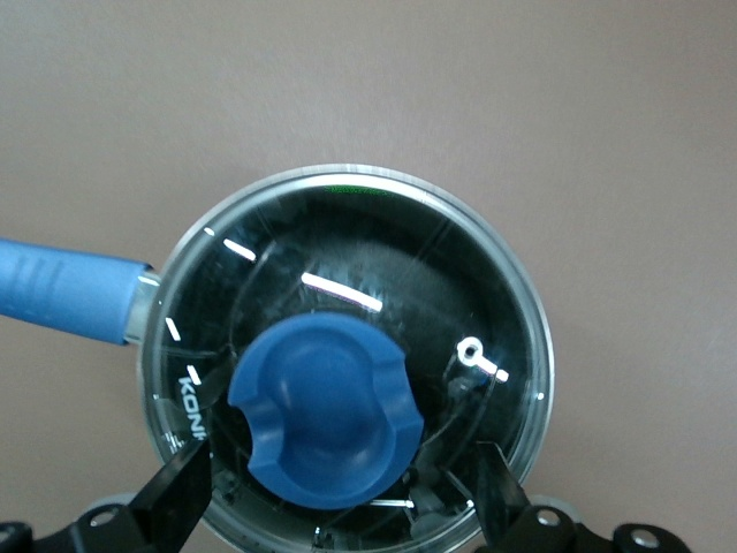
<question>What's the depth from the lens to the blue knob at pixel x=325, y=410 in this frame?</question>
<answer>around 15.0 cm</answer>
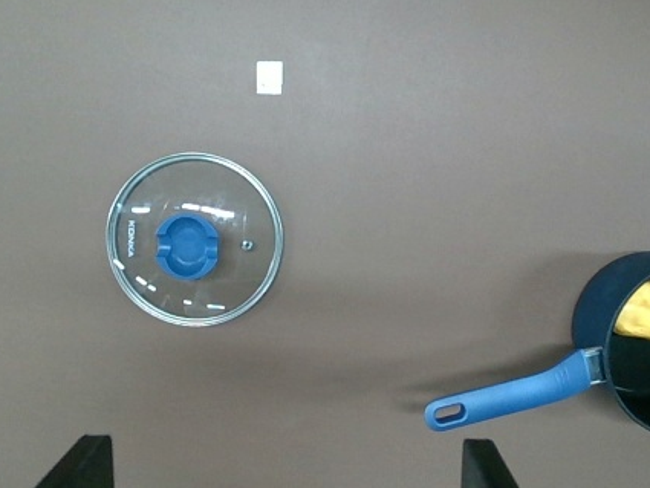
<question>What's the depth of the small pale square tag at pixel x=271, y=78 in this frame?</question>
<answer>around 56.9 cm</answer>
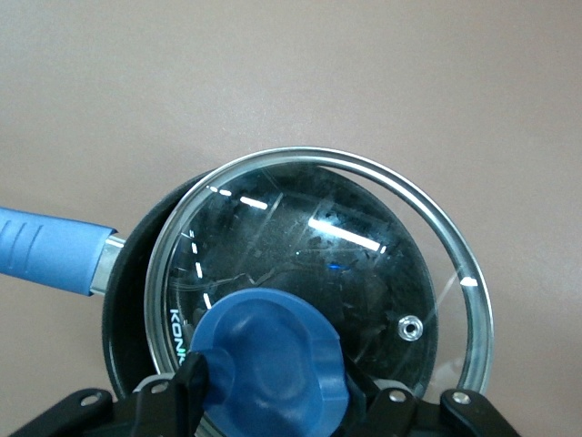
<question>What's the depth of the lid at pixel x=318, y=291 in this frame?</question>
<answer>around 17.5 cm</answer>
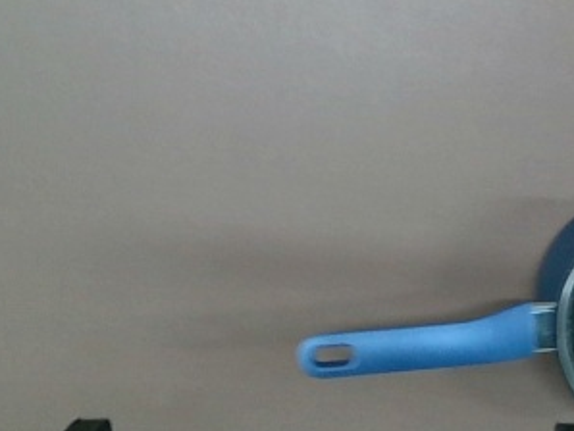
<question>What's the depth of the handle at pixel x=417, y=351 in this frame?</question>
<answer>around 49.3 cm</answer>
